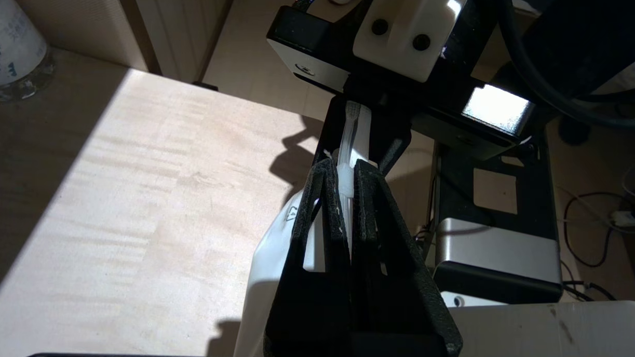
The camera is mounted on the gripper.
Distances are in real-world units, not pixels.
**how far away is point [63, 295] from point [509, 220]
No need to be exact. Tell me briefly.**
About 0.44 m, straight-line.

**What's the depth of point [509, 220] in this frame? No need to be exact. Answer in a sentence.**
That's 0.40 m.

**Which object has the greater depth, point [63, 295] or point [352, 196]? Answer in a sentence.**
It would be point [63, 295].

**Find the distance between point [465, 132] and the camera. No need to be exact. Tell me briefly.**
0.13 m, roughly.

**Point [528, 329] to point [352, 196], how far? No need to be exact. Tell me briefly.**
Roughly 0.19 m.

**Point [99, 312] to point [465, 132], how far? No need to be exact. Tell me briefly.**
~0.24 m

